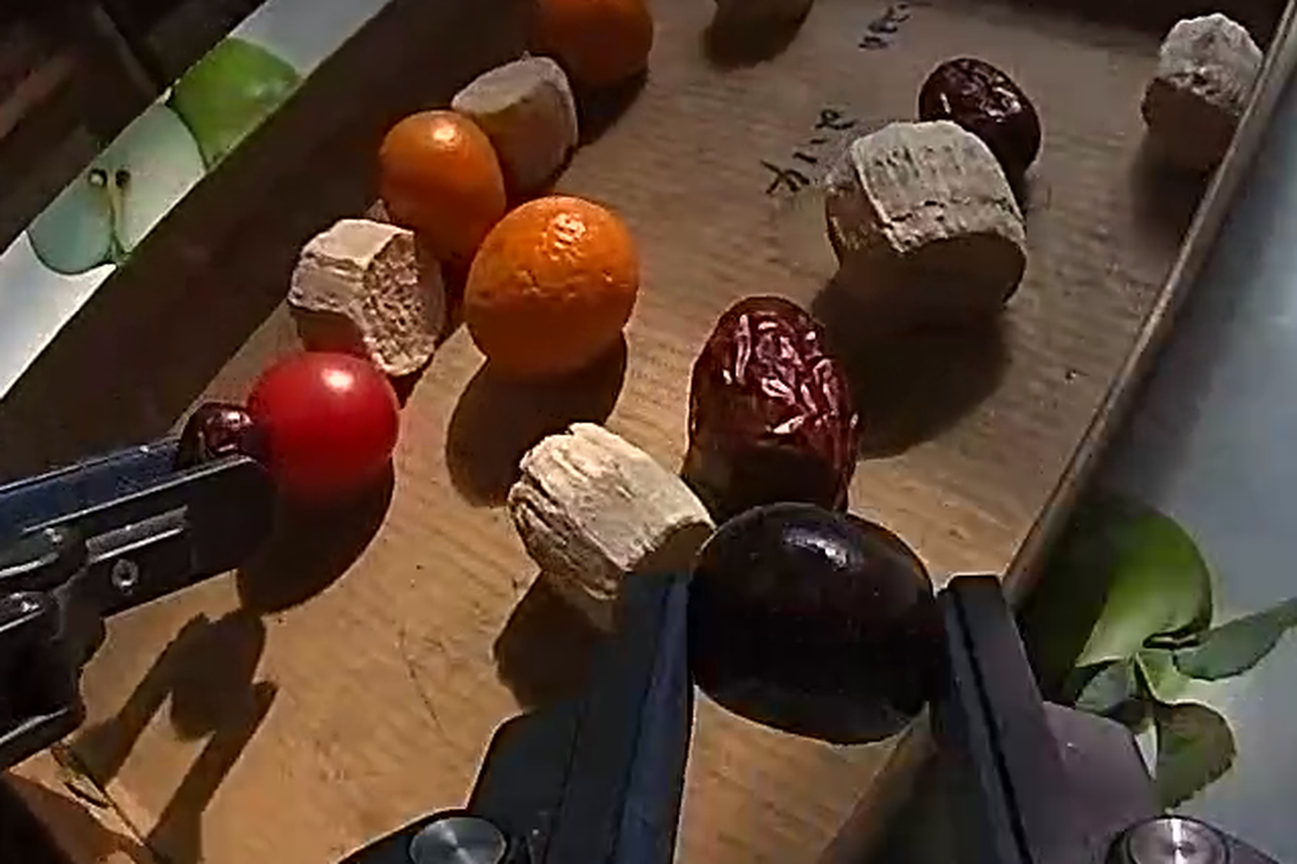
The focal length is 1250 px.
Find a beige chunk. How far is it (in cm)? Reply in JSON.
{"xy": [594, 509], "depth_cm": 19.0}
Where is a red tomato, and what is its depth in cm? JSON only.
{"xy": [324, 407], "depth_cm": 22.2}
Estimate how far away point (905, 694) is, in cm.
11.9
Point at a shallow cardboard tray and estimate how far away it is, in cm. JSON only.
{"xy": [267, 720], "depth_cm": 20.7}
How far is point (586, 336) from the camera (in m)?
0.23
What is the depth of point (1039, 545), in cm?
17.5
